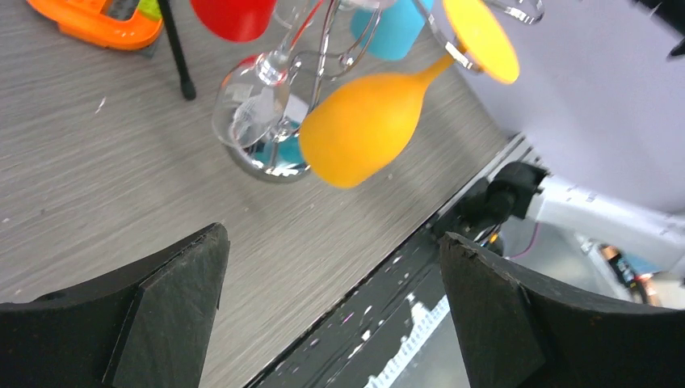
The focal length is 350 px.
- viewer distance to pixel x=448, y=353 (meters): 0.535
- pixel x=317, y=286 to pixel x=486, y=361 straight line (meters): 0.389
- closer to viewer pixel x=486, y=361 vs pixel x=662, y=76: pixel x=486, y=361
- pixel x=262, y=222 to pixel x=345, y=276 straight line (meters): 0.140
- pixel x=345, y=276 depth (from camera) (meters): 0.501
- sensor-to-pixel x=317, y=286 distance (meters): 0.476
